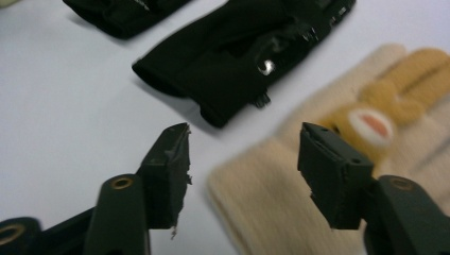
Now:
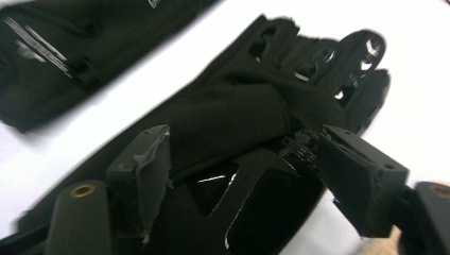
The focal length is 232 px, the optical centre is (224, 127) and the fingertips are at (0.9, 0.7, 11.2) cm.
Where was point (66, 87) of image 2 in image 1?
[144, 14]
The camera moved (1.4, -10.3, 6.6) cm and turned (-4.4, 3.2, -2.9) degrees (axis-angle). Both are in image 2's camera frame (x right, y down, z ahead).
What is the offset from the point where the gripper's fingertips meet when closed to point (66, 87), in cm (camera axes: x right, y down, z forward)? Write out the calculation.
Match in image 1: (144, 14)
Lens distortion: small
Corrected for the turn = (144, 14) rotated by (4.4, -3.2, 2.9) degrees = (132, -16)
Parallax in y = -16 - 87 = -103 px
Pixels from centre = -16 - 127 = -143 px
Depth = (focal length · move down - pixels from centre · move ahead) / parallax = (232 · (-10.3) - (-143) · 6.6) / (-103) = (-2389.6 - (-943.8)) / (-103) = -1445.8 / (-103) = 14.0 cm
Right of the camera = (x - centre x) · depth / focal length = (66 - 224) · 14.0 / 232 = -9.5 cm
Down from the camera = (y - centre y) · depth / focal length = (87 - 127) · 14.0 / 232 = -2.4 cm
From the fingertips = (right, down, depth) - fingertips = (-9.5, -2.4, 14.0) - (0.9, 0.7, 11.2) = (-10.4, -3.1, 2.8) cm
If I closed now, would that point be between the fingertips? no
